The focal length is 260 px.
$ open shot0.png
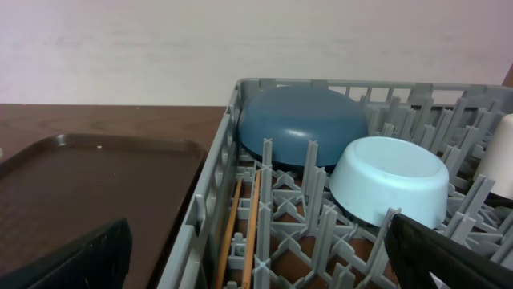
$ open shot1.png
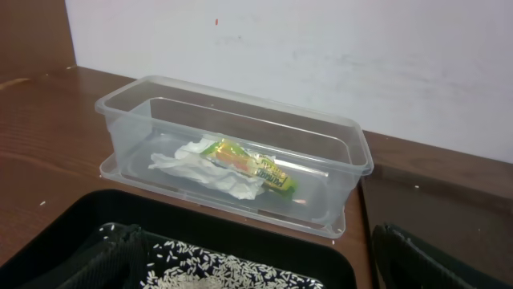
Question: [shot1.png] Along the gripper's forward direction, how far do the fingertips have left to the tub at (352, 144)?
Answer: Roughly 24.7 centimeters ahead of the tips.

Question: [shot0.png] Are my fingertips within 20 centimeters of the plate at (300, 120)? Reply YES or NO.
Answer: NO.

